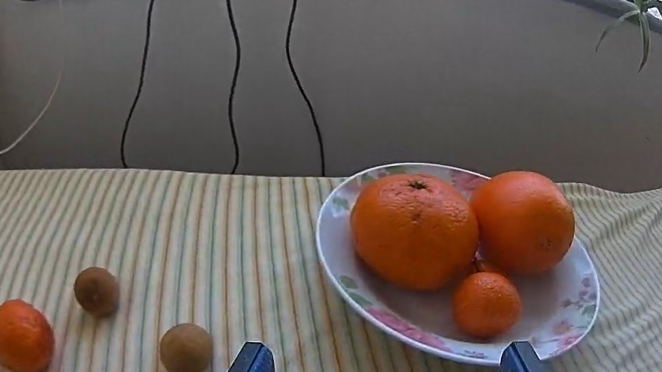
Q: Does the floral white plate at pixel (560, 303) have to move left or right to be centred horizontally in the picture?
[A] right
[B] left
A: B
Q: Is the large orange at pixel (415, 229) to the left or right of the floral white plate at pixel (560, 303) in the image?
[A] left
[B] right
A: A
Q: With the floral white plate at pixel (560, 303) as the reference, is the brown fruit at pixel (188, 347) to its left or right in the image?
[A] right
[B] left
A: B
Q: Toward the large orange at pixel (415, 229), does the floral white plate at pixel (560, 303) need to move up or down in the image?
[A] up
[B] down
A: A
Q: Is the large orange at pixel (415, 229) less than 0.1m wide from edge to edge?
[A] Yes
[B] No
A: A
